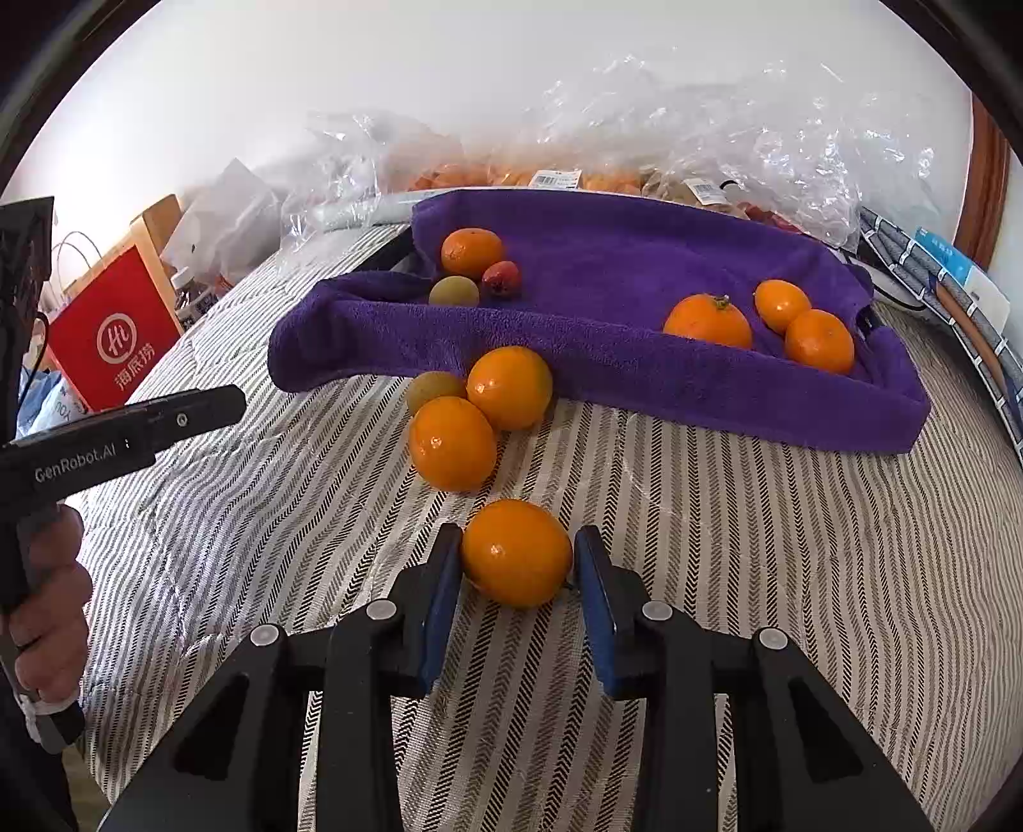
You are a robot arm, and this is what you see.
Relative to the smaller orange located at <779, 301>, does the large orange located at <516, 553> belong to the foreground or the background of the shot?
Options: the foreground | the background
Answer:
the foreground
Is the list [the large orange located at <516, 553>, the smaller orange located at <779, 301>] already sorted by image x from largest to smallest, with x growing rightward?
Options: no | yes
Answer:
no
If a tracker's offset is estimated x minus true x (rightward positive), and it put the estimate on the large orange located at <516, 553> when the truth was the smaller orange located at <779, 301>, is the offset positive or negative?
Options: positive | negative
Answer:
negative
